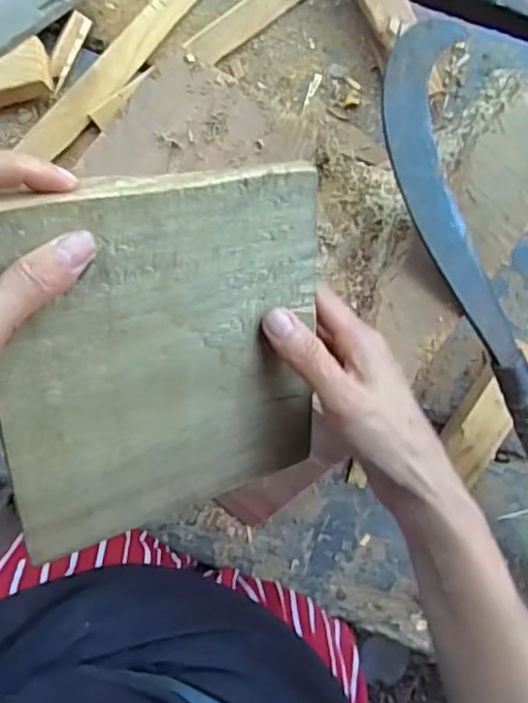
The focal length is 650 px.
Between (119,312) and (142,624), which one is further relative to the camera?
(142,624)

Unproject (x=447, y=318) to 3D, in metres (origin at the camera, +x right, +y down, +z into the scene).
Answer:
(0.147, -0.027, 0.517)

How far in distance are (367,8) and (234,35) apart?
137 millimetres

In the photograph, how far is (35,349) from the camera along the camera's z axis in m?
0.282

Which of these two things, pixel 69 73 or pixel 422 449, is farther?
pixel 69 73

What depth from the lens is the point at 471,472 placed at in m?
0.655

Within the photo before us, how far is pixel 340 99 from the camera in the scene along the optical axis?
664mm

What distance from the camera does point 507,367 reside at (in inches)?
20.98

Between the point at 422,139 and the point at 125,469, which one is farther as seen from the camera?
the point at 422,139

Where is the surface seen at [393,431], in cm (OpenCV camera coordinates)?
(6.7, 4.0, 33.7)

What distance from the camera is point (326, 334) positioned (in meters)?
0.373

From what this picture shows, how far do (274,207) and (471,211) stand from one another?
0.872 ft

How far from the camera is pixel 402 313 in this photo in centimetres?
51.6

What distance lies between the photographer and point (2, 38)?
0.620 meters

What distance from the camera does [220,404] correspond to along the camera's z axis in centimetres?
35.7

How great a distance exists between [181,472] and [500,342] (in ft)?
0.972

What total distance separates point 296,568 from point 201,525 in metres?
0.108

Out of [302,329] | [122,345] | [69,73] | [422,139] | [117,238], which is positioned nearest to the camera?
[117,238]

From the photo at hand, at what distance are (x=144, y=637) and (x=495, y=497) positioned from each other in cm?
45.4

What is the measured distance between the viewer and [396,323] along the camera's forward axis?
0.516m

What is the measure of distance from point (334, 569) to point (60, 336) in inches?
19.27

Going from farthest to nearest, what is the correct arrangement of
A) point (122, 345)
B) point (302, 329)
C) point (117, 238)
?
1. point (302, 329)
2. point (122, 345)
3. point (117, 238)

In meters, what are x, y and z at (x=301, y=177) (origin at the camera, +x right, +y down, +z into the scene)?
(0.018, -0.085, 0.310)
